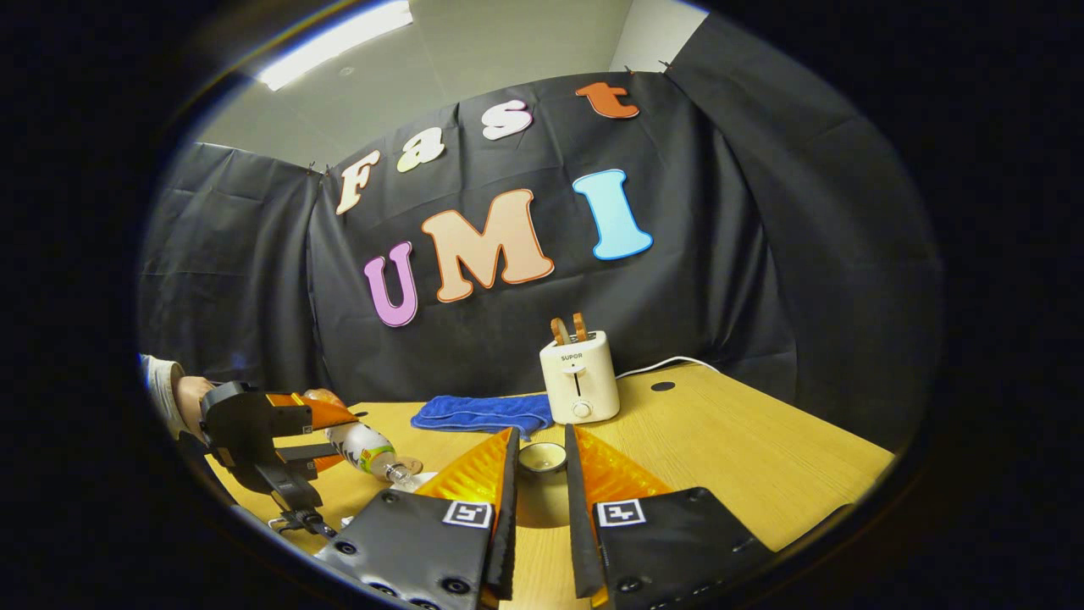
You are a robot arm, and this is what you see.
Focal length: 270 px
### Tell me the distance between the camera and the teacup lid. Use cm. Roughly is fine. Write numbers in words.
twelve centimetres

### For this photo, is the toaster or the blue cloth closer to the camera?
the toaster

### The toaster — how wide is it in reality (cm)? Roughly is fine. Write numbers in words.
twelve centimetres

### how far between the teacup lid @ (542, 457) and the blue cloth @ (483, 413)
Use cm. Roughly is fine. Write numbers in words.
forty-five centimetres

